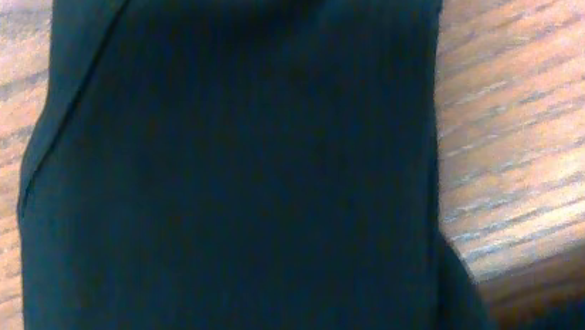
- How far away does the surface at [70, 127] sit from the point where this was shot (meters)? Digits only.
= 0.120
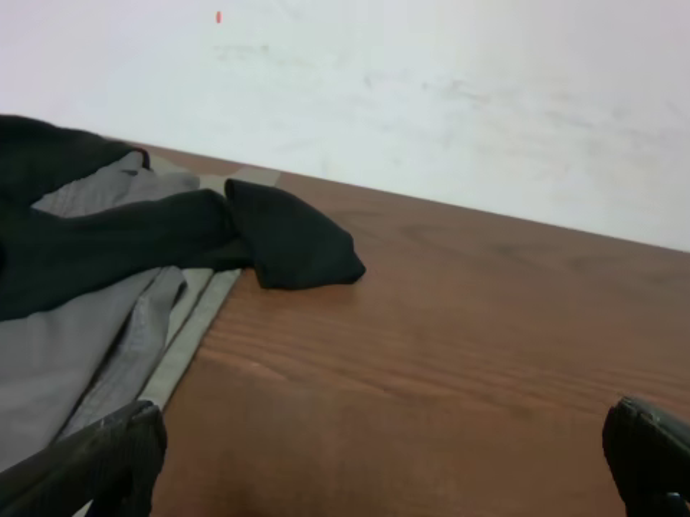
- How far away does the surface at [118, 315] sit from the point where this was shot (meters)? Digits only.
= 0.306
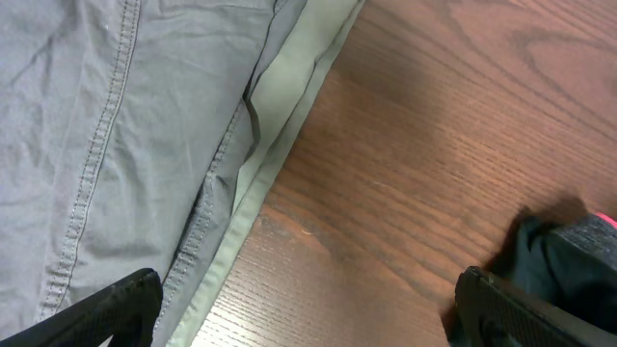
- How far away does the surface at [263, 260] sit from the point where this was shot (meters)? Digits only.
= 0.240
